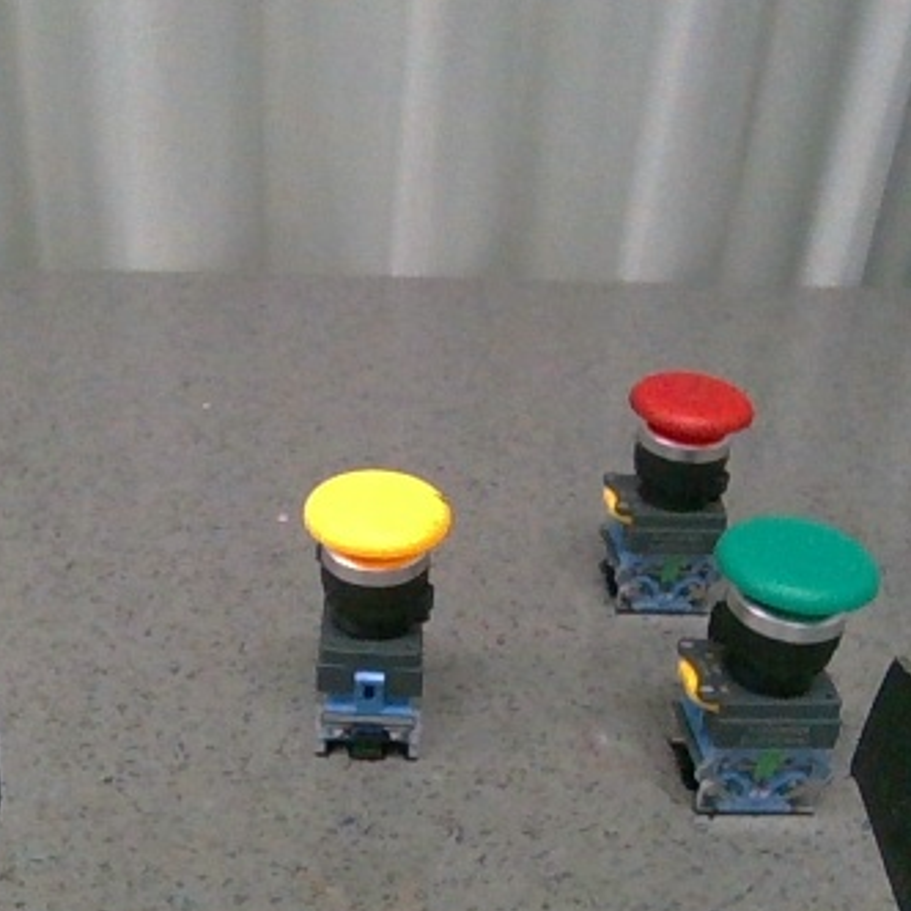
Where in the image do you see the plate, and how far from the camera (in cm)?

This image doesn't seem to have a plate in it.

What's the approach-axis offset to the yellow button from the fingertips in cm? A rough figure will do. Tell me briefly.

15 centimeters in the pointing direction.

